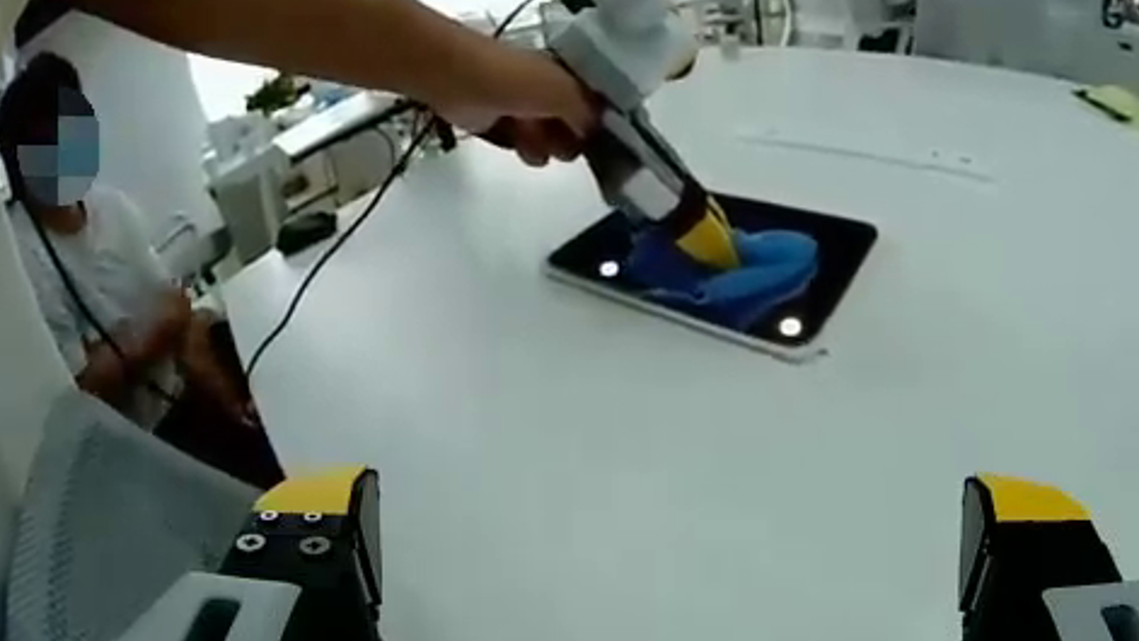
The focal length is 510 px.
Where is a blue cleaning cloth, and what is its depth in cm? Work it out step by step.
Location: (779, 262)
Endpoints: (632, 280), (811, 280)
Span in pixels = 811 − 632 = 179 px
True span ≈ 12.3 cm
Depth = focal length × true span / span in pixels = 510 × 12.3 / 179 = 35.0 cm
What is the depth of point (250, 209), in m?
1.66
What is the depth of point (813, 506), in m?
0.19
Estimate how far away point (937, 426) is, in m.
0.21
